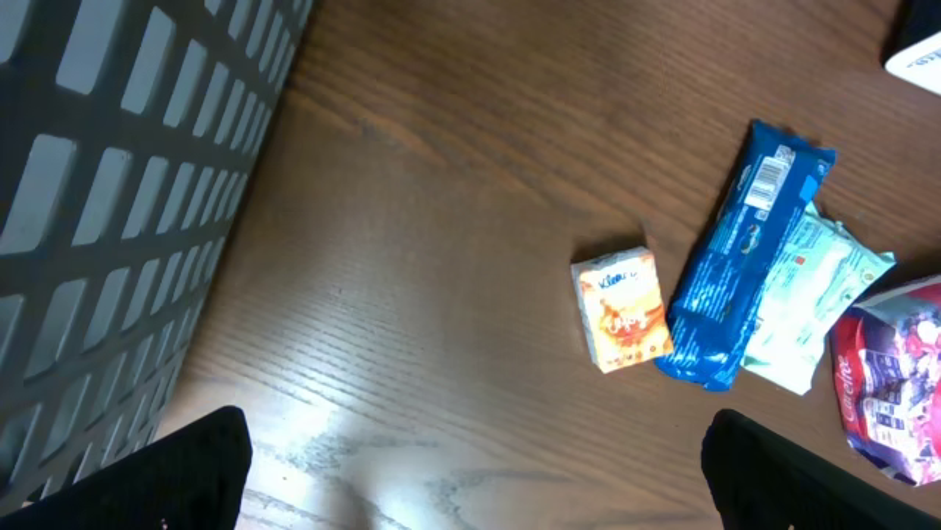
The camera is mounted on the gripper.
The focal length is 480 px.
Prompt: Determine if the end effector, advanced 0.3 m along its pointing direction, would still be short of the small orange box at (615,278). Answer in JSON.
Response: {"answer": false}

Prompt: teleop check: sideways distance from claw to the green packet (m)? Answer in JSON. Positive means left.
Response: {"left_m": -0.242}

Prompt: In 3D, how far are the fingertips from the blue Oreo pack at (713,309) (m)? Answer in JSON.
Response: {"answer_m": 0.288}

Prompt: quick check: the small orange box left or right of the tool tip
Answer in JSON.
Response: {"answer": "right"}

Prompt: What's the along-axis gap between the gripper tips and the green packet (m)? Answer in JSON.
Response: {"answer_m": 0.222}

